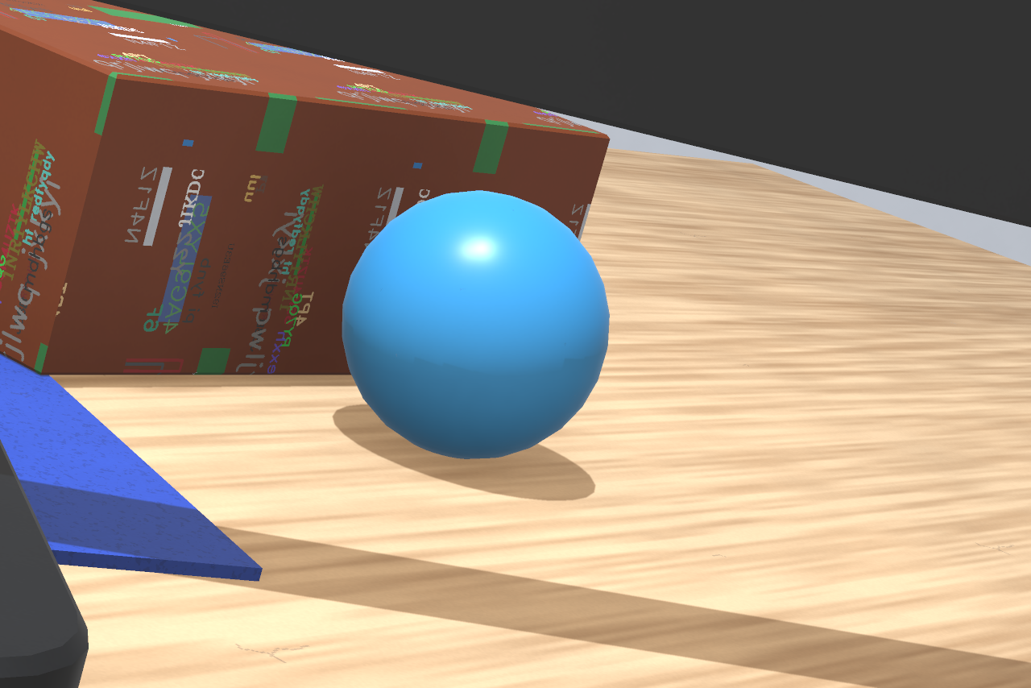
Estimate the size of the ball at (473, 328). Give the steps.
True size ~ 5.6 cm
Opposite edges: (439, 453), (511, 195)
Apparent size = sqrt((511 - 439)**2 + (453 - 195)**2) = 268 px
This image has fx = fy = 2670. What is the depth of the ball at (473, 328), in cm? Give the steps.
Depth = focal length * true size / apparent size = 2670 * 5.6 / 268 = 55.8 cm
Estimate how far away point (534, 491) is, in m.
0.561
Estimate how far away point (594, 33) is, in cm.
43.5
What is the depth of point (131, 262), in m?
0.538
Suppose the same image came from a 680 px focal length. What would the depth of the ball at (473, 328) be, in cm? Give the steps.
Depth = focal length * true size / apparent size = 680 * 5.6 / 268 = 14.2 cm
